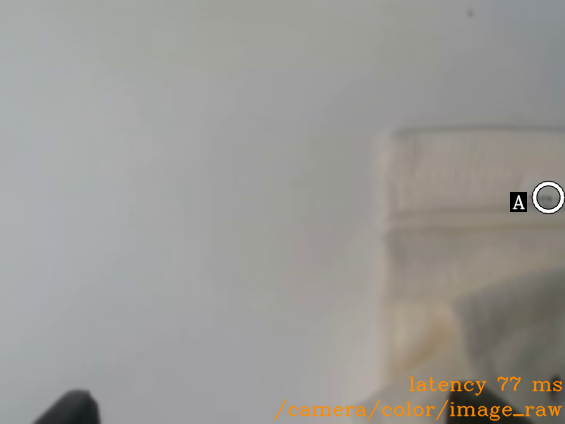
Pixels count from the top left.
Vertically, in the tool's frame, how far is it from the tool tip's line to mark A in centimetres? 1.8 centimetres up
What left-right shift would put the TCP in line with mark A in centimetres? 8.5 centimetres right
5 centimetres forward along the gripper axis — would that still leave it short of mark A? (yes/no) yes
